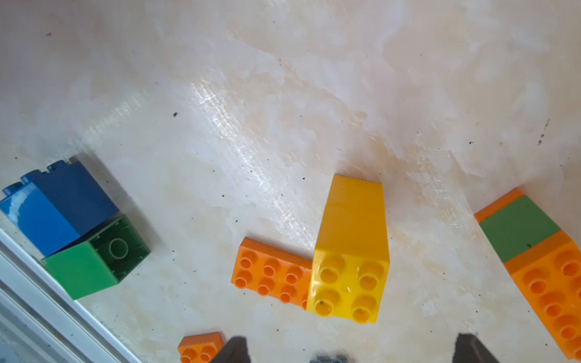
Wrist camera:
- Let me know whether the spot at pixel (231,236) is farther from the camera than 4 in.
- Yes.
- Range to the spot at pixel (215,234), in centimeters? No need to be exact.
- 23 cm.
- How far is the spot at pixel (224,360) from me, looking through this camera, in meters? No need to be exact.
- 0.09 m.
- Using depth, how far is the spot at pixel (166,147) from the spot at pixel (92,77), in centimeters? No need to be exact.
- 5 cm.
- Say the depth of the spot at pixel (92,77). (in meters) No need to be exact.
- 0.21 m.
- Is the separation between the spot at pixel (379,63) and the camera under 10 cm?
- No.
